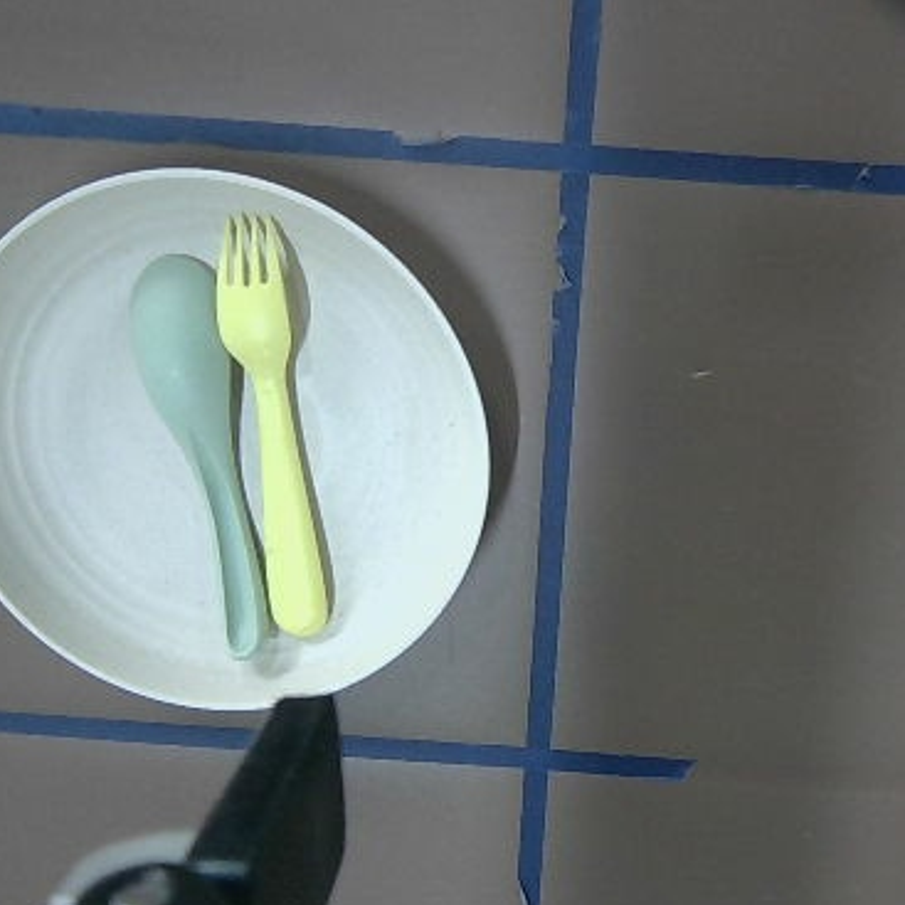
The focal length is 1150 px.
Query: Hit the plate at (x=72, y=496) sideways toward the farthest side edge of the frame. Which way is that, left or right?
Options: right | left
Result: right
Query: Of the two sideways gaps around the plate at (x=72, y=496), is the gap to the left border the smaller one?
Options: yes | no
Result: yes
